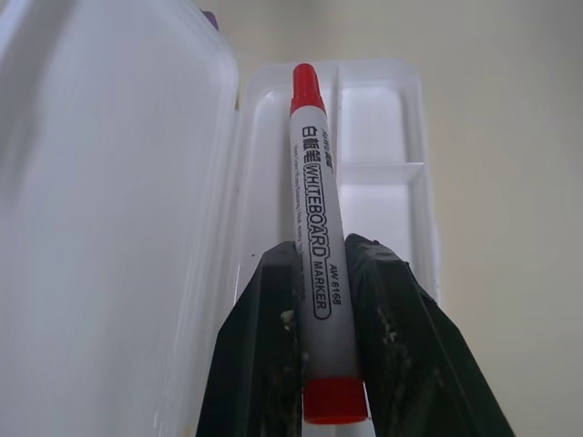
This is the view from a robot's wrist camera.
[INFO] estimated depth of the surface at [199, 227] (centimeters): 16
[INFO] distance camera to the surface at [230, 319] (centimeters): 7
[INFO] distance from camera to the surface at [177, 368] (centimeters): 13
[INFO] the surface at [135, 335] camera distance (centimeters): 12
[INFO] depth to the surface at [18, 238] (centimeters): 9
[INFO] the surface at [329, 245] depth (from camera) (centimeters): 9
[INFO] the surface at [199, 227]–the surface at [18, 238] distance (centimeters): 7
